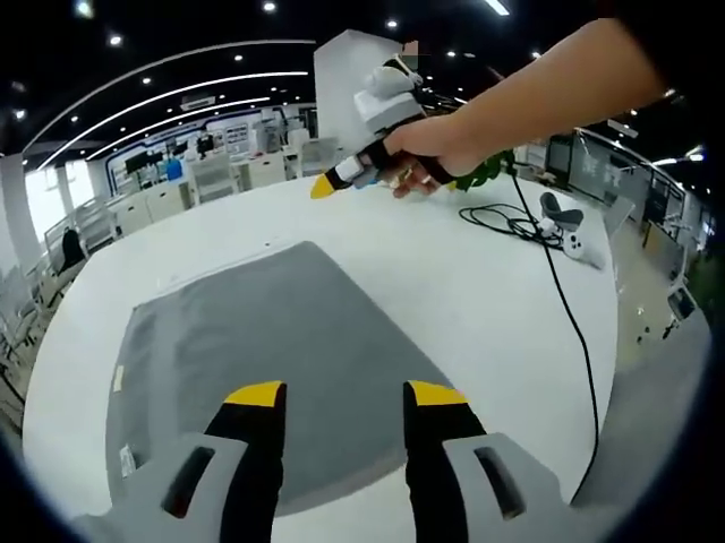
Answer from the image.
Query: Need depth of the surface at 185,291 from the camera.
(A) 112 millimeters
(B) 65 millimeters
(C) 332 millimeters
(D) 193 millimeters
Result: C
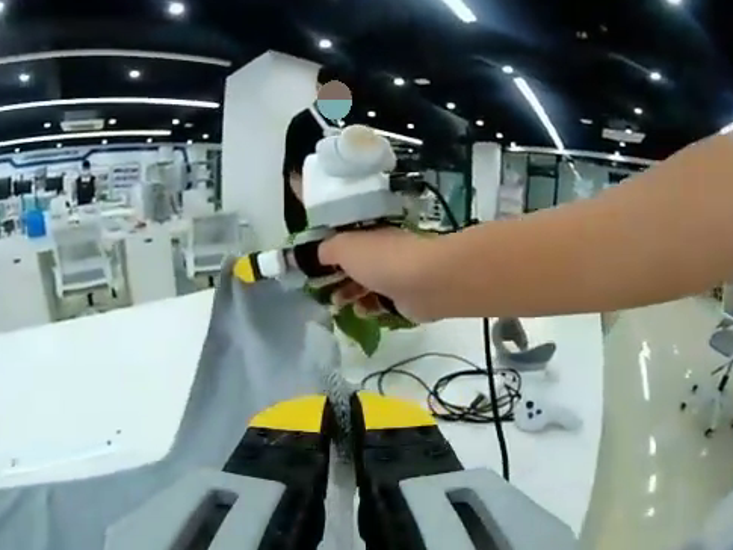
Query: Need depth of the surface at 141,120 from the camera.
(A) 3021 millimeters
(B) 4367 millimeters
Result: B
